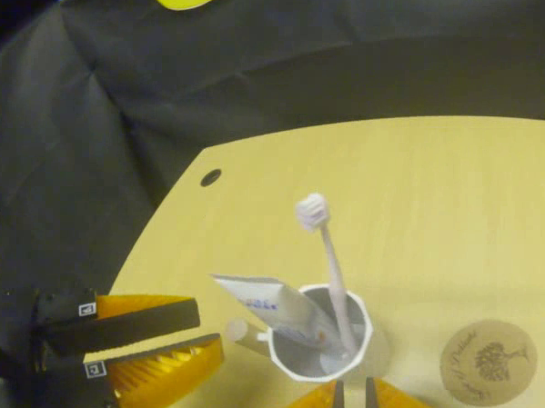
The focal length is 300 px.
Query: Where along the depth axis is the point at <328, 59>, counting from the camera? (Unit: meters) Reply in plain English.
Result: The distance between the lens and the point at <328, 59> is 0.464 m.
Query: In this picture, how far from the camera is the point at <144, 194>? (Unit: meters) Reply in plain English.
Result: From where the picture was taken, the point at <144, 194> is about 0.985 m away.
Query: Depth reading at the point at <274, 155>? (Unit: meters) Reply in plain English.
Result: The point at <274, 155> has a depth from the camera of 0.613 m.
Query: Which has the larger distance to the camera, the point at <447, 257> or the point at <271, 66>? Reply in plain English.
Result: Of the pair the point at <447, 257> and the point at <271, 66>, the one farther out is the point at <271, 66>.
